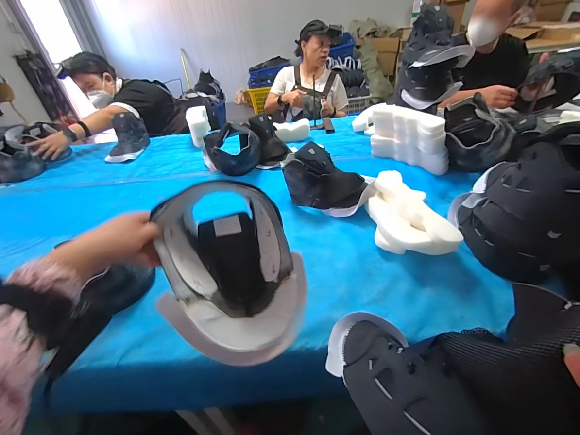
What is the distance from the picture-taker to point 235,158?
927 mm

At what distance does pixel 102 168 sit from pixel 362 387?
51.10 inches

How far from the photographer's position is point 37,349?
23.6 cm

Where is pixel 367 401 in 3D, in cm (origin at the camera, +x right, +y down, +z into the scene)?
(9.0, 21.3, 31.8)

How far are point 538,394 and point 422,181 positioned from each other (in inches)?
28.63

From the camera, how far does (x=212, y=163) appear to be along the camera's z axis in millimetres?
1096

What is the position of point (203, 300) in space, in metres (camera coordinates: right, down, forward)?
(-0.119, 0.115, 0.380)

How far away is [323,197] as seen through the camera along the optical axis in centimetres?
77.1

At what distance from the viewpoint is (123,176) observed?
1093 millimetres

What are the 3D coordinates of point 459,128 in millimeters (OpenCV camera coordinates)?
(516, -270, 836)

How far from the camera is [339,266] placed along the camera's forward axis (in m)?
0.615

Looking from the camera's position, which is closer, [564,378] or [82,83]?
[564,378]

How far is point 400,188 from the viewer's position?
73.9 cm

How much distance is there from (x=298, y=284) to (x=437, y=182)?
658 millimetres

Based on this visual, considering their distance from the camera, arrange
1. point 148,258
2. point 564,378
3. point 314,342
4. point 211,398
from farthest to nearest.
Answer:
1. point 211,398
2. point 314,342
3. point 148,258
4. point 564,378

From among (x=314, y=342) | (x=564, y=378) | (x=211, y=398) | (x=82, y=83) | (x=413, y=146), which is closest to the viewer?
(x=564, y=378)

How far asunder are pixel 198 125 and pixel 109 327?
0.914 meters

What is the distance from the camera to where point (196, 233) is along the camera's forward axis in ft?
1.593

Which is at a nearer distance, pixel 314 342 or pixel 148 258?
pixel 148 258

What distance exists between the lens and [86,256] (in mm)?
283

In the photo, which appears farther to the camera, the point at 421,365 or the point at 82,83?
the point at 82,83

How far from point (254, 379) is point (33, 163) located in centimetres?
131.6

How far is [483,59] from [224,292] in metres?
1.832
